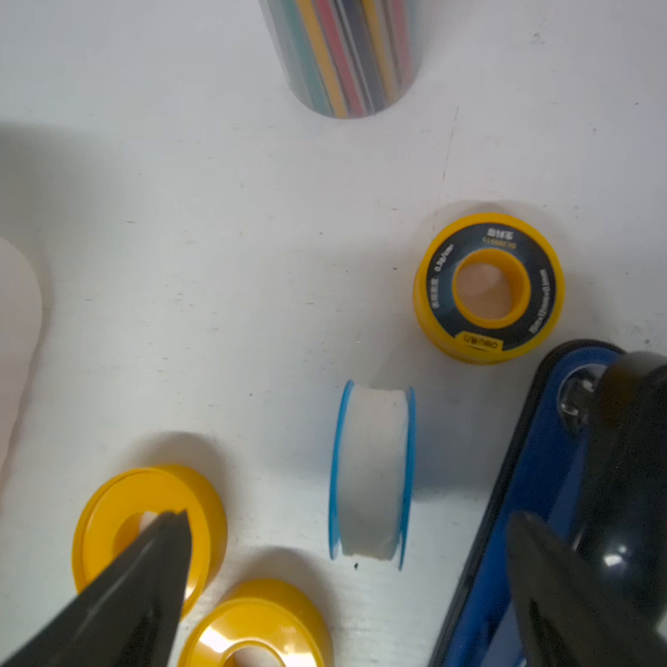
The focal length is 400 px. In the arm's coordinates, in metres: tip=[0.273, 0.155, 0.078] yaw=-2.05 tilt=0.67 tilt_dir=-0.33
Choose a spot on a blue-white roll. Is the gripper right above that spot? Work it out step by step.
Blue-white roll: pixel (372, 472)
Spot straight below the gripper: (349, 509)
Offset right in the picture ≈ 0.007 m
Offset up in the picture ≈ 0.010 m
Picture right, in the arm's axes = (cos(yaw), sin(yaw)) = (cos(-2.05), sin(-2.05)) = (-0.461, -0.887)
Picture up, in the arm's axes = (-sin(yaw), cos(yaw)) = (0.887, -0.461)
Move = offset right × picture right + offset up × picture up = 0.007 × (-0.461, -0.887) + 0.010 × (0.887, -0.461) = (0.006, -0.011) m
New position = tip + move = (0.273, 0.155) + (0.006, -0.011) = (0.279, 0.144) m
Length of the move = √(0.006² + (-0.011)²) = 0.013 m
Lined up (within 0.02 m)? 0.013 < 0.02, so yes
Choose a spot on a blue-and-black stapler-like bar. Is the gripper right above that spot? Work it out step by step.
Blue-and-black stapler-like bar: pixel (494, 571)
Spot straight below the gripper: (349, 509)
Offset right in the picture ≈ 0.048 m
Offset up in the picture ≈ -0.028 m
Picture right, in the arm's axes = (cos(yaw), sin(yaw)) = (cos(-2.05), sin(-2.05)) = (-0.461, -0.887)
Picture up, in the arm's axes = (-sin(yaw), cos(yaw)) = (0.887, -0.461)
Move = offset right × picture right + offset up × picture up = 0.048 × (-0.461, -0.887) + (-0.028) × (0.887, -0.461) = (-0.047, -0.030) m
New position = tip + move = (0.273, 0.155) + (-0.047, -0.030) = (0.226, 0.125) m
Length of the move = √((-0.047)² + (-0.030)²) = 0.056 m
Lined up (within 0.02 m)? 0.056 ≥ 0.02, so no
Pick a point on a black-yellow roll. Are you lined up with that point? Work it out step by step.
Black-yellow roll: pixel (488, 287)
Spot straight below the gripper: (349, 509)
Offset right in the picture ≈ 0.054 m
Offset up in the picture ≈ 0.072 m
Picture right, in the arm's axes = (cos(yaw), sin(yaw)) = (cos(-2.05), sin(-2.05)) = (-0.461, -0.887)
Picture up, in the arm's axes = (-sin(yaw), cos(yaw)) = (0.887, -0.461)
Move = offset right × picture right + offset up × picture up = 0.054 × (-0.461, -0.887) + 0.072 × (0.887, -0.461) = (0.039, -0.081) m
New position = tip + move = (0.273, 0.155) + (0.039, -0.081) = (0.312, 0.074) m
Length of the move = √(0.039² + (-0.081)²) = 0.090 m
Lined up (within 0.02 m)? 0.090 ≥ 0.02, so no
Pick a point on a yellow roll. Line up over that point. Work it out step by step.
Yellow roll: pixel (109, 527)
Spot straight below the gripper: (349, 509)
Offset right in the picture ≈ -0.098 m
Offset up in the picture ≈ -0.018 m
Picture right, in the arm's axes = (cos(yaw), sin(yaw)) = (cos(-2.05), sin(-2.05)) = (-0.461, -0.887)
Picture up, in the arm's axes = (-sin(yaw), cos(yaw)) = (0.887, -0.461)
Move = offset right × picture right + offset up × picture up = -0.098 × (-0.461, -0.887) + (-0.018) × (0.887, -0.461) = (0.029, 0.095) m
New position = tip + move = (0.273, 0.155) + (0.029, 0.095) = (0.302, 0.250) m
Length of the move = √(0.029² + 0.095²) = 0.099 m
Lined up to begin with (within 0.02 m)? 0.099 ≥ 0.02, so no
